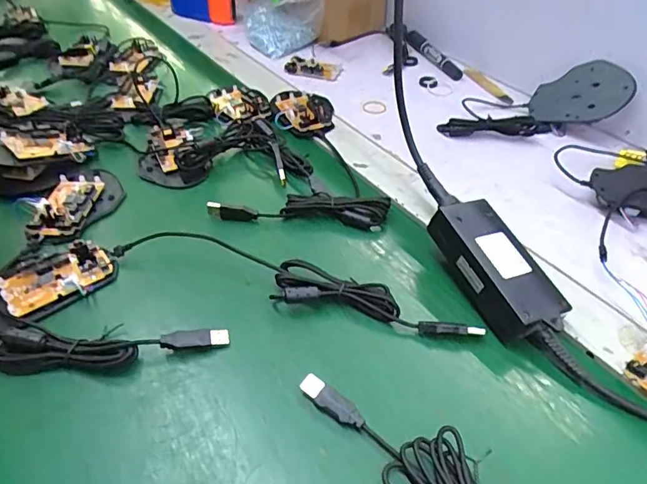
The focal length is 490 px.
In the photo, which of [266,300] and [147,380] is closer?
[147,380]

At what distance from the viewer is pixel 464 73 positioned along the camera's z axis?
66.9 centimetres

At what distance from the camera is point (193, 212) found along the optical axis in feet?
1.62

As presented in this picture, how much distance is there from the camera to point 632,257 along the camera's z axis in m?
0.42

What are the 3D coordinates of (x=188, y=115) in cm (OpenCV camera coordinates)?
(-17.2, -16.2, 62.0)

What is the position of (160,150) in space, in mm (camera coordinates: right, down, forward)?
(-187, -105, 555)

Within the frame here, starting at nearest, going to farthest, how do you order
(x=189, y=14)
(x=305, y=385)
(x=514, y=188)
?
(x=305, y=385), (x=514, y=188), (x=189, y=14)

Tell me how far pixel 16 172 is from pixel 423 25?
64.1 centimetres

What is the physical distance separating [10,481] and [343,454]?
206mm

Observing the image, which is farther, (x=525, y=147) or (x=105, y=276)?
(x=525, y=147)

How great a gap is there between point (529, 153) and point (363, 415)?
371mm

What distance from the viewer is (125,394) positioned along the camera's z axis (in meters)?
0.34

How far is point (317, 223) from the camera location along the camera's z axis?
18.52 inches

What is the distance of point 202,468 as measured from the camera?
0.30 metres

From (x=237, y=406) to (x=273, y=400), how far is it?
24mm

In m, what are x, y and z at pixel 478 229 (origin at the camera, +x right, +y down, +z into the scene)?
(0.124, -0.010, 0.387)

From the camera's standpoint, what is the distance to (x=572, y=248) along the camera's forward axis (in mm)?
446

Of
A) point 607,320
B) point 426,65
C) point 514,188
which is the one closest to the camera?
point 607,320

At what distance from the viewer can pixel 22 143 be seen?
0.53 m

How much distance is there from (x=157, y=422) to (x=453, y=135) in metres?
0.43

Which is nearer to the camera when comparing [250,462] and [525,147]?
[250,462]

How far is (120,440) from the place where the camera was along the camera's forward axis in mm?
313

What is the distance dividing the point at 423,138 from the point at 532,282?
0.784ft
